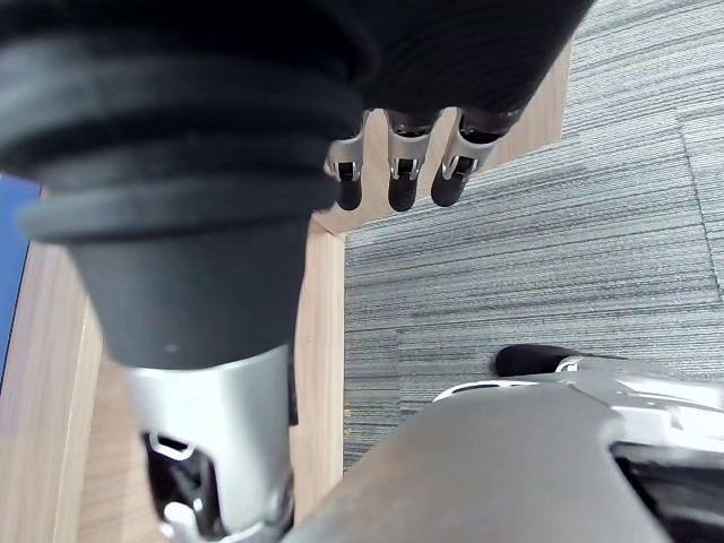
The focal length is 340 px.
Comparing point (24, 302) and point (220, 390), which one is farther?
point (24, 302)

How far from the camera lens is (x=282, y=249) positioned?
2.52 inches

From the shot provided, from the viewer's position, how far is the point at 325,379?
663mm

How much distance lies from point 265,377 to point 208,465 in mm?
20

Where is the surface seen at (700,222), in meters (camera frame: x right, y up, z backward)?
(0.535, 0.096, -0.511)

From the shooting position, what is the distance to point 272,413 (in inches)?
2.85

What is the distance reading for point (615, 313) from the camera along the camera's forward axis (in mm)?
532

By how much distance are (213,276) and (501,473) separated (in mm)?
84

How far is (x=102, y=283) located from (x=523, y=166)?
0.734m

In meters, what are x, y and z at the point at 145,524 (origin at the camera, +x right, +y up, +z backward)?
(-0.203, -0.236, -0.332)

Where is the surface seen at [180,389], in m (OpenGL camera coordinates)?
(-0.032, -0.020, -0.064)

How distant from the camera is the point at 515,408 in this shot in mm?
116

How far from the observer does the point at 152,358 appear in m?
0.064

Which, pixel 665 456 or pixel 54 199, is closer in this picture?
pixel 54 199

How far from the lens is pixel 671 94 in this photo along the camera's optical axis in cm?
56.8

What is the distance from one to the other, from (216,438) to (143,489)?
0.362 m

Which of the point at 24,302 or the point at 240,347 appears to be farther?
the point at 24,302

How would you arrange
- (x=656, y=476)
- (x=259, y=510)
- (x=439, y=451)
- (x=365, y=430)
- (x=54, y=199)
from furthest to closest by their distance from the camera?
(x=365, y=430)
(x=656, y=476)
(x=439, y=451)
(x=259, y=510)
(x=54, y=199)

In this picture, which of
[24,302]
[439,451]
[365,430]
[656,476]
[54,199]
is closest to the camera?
[54,199]

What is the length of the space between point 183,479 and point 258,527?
20 millimetres

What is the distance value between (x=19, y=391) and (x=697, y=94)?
1.004 metres

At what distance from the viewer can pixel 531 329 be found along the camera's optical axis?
1.905 ft

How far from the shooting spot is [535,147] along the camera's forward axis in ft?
1.965
